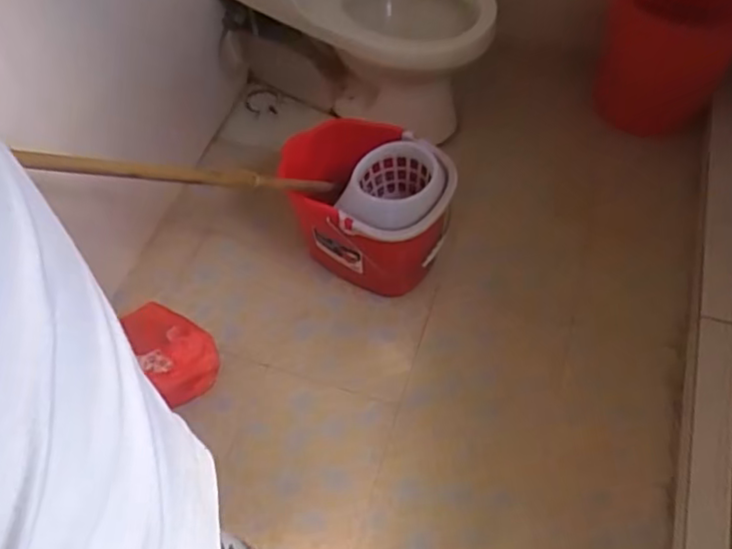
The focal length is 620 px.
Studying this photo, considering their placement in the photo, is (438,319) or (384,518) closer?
(384,518)

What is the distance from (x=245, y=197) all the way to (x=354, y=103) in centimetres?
57.2

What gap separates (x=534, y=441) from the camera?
1298mm

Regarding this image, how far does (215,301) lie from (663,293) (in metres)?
1.049

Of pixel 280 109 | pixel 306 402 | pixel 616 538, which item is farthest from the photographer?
pixel 280 109

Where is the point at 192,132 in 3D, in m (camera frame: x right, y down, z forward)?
(-0.560, -0.458, 1.981)

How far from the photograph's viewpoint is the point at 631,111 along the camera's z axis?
5.817 ft

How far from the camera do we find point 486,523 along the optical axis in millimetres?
1209

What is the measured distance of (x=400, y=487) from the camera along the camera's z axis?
1.254 meters

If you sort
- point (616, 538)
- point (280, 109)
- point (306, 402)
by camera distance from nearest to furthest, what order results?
1. point (616, 538)
2. point (306, 402)
3. point (280, 109)

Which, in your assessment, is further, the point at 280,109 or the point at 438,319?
the point at 280,109

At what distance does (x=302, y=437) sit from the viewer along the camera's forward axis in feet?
4.326

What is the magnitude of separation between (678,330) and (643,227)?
0.945ft

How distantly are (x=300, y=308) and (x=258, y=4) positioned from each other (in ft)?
2.770

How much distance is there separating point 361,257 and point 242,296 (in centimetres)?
31.4

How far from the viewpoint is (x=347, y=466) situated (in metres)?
1.284

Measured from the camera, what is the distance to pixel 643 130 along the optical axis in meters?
1.754

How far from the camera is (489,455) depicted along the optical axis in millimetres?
1278

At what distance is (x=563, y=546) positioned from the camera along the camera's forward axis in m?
1.192

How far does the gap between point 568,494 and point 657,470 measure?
7.43 inches

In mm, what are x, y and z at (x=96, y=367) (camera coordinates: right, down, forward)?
(-69, 24, 156)

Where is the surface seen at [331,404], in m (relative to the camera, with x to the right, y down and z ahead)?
(-0.077, 0.284, 1.354)

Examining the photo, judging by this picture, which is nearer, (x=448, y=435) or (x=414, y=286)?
(x=448, y=435)
